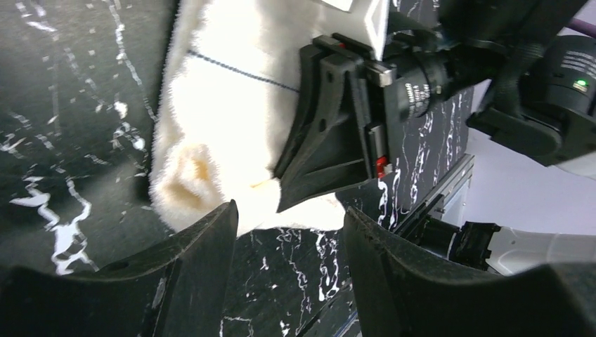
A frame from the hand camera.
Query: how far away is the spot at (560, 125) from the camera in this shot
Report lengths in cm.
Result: 20 cm.
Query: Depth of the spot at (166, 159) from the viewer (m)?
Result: 0.18 m.
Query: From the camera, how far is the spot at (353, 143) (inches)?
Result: 9 in.
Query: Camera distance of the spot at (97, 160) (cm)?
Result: 17 cm.
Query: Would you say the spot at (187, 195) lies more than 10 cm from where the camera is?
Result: Yes.
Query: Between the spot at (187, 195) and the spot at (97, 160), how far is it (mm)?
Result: 53 mm.
